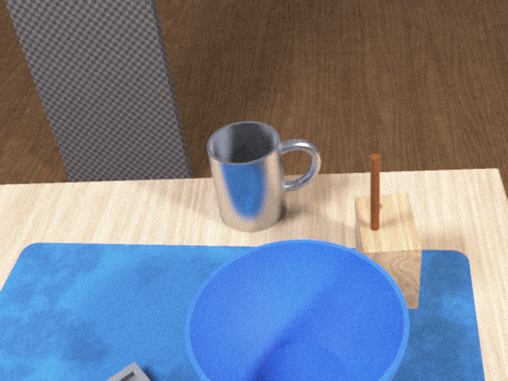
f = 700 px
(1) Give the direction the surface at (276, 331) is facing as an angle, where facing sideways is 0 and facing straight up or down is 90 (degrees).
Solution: 38
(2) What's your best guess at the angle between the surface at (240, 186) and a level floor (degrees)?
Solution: 90
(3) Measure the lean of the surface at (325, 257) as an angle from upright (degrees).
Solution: 15
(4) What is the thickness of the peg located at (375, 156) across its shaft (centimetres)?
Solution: 0.7
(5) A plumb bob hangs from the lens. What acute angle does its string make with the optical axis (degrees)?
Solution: 50
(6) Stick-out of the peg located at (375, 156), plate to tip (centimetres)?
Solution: 7.0
